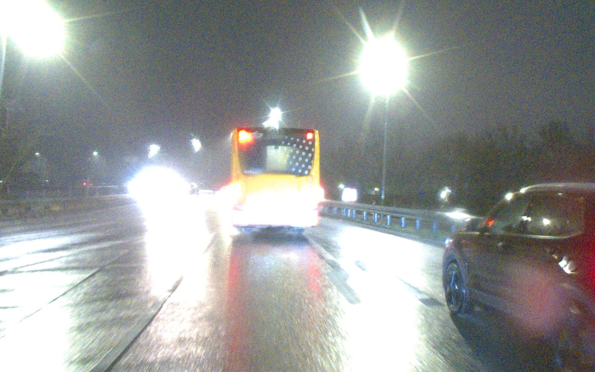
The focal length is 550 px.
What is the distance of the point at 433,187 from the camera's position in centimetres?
4280

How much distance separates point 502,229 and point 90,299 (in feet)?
17.0

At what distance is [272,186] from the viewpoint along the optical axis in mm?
14936

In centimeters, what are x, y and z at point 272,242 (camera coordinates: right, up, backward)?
(-66, -144, -1480)

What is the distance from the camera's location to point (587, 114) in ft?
31.7

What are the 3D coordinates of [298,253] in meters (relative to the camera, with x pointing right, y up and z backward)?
(0.02, -1.76, -15.02)

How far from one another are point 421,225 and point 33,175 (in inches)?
1168

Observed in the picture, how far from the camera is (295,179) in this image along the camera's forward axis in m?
15.0

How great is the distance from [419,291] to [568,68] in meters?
4.92

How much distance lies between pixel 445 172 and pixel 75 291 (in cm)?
4577

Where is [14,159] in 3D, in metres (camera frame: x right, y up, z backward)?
(-16.48, 1.47, -32.12)

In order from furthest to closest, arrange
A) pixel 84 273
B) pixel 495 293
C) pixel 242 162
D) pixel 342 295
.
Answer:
pixel 242 162 → pixel 84 273 → pixel 342 295 → pixel 495 293

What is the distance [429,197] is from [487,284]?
3552 cm

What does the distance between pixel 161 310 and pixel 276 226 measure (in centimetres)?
848

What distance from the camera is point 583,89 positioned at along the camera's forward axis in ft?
31.6

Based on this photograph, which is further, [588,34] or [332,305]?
[588,34]

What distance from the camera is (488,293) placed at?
6061 mm

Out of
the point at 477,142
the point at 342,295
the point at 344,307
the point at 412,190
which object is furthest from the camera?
the point at 477,142

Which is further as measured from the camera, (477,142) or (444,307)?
(477,142)

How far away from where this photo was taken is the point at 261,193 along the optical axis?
1489 centimetres

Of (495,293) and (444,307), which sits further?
(444,307)

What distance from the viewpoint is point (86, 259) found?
1104 cm

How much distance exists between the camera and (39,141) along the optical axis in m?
32.1
